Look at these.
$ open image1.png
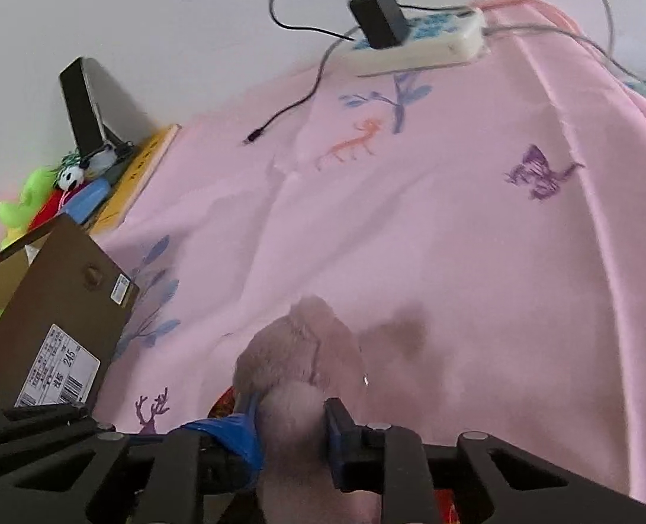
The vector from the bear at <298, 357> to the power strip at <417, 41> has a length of 41.4 cm.
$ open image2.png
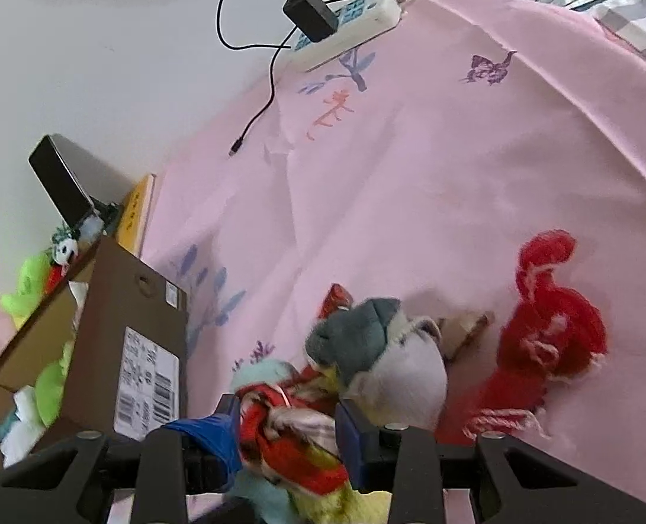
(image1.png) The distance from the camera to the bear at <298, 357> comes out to 14.0 cm.
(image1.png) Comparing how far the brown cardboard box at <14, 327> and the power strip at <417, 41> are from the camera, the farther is the power strip.
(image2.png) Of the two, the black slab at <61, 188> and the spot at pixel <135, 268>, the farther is the black slab at <61, 188>.
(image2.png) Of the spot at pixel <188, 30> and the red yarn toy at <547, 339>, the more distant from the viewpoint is the spot at pixel <188, 30>.
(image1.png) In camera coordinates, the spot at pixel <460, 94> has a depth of 38.0 cm.
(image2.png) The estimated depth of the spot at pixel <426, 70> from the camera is 40.4 cm.
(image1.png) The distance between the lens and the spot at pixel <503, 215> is 26.5 cm.
